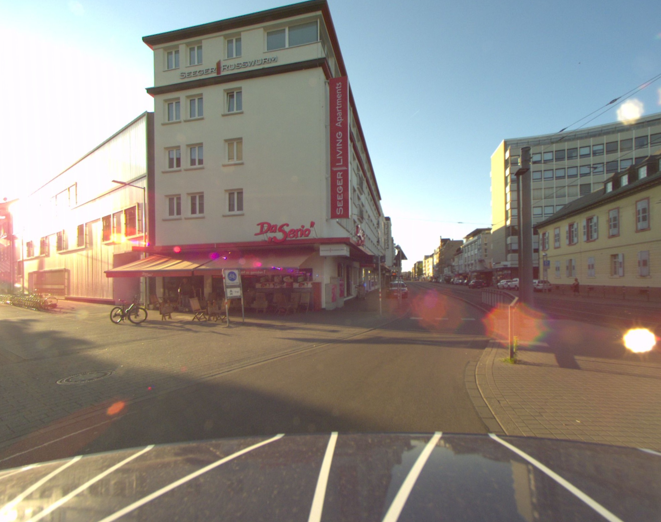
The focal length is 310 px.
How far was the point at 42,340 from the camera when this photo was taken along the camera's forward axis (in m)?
10.1

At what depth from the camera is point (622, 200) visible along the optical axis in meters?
27.3

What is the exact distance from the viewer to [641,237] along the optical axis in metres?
24.9

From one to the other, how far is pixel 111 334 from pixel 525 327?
1373cm

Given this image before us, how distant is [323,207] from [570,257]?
113ft

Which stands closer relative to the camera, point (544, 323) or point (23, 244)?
point (544, 323)

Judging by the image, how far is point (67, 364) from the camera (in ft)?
22.7

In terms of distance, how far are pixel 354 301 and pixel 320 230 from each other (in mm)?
8281

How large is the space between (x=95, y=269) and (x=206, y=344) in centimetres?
2113

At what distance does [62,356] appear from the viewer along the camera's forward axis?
762 cm

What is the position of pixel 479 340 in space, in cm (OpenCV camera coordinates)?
(409, 220, 825)

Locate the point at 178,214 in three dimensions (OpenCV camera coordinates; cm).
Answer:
(-911, -271, 1863)

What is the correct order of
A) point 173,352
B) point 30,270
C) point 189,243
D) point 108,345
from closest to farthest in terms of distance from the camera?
1. point 173,352
2. point 108,345
3. point 189,243
4. point 30,270

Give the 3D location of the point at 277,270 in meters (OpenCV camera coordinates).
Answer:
(-2.21, 0.41, 12.73)

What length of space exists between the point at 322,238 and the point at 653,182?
26.5 m

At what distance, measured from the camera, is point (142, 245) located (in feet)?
62.5

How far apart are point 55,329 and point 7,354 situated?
505 cm

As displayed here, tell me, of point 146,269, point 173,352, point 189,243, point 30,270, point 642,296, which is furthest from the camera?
point 30,270

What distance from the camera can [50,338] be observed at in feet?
34.3

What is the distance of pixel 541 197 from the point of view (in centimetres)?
5506

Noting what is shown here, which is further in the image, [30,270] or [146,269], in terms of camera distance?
[30,270]

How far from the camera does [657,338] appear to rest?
7711mm

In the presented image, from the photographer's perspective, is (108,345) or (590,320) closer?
(108,345)
